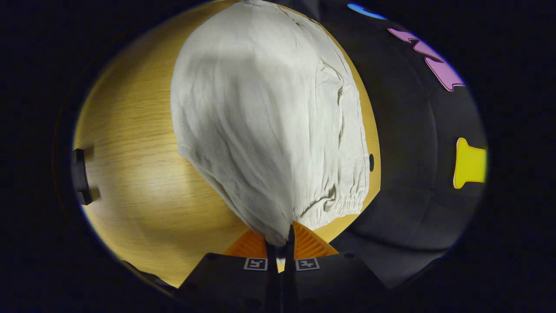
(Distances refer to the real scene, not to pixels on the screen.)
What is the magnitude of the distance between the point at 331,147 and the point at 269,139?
0.324ft

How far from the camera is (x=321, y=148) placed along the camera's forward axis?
0.168 metres

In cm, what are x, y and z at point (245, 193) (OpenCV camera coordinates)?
(-2.8, 3.2, 11.1)

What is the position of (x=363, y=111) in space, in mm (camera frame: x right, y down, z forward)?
(247, -159, 328)

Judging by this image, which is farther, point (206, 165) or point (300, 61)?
point (300, 61)

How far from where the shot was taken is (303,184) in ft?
0.485

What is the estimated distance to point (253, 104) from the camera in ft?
0.399

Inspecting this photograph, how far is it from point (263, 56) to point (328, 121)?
138 mm

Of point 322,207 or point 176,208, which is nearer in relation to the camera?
point 176,208

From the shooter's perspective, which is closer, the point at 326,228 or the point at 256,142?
the point at 256,142

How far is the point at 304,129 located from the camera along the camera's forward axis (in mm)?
156

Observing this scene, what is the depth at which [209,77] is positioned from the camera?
0.097 metres

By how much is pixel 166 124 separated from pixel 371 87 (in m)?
0.604

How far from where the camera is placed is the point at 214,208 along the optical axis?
0.109 metres

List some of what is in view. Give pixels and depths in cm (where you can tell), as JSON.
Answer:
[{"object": "table", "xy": [130, 174]}, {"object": "dark fixture", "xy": [81, 176]}, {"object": "trousers", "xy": [265, 113], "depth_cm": 12.8}]

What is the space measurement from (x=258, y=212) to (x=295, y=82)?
0.577 feet

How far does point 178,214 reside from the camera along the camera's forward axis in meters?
0.088

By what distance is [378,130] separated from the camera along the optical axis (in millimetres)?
406
